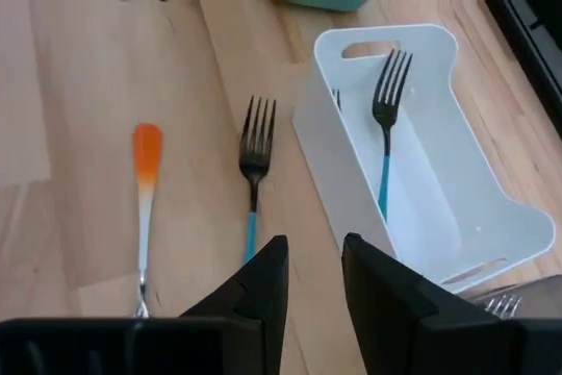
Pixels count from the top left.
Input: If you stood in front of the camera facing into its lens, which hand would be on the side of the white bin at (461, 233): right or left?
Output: left
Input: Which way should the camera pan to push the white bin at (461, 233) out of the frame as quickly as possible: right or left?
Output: left
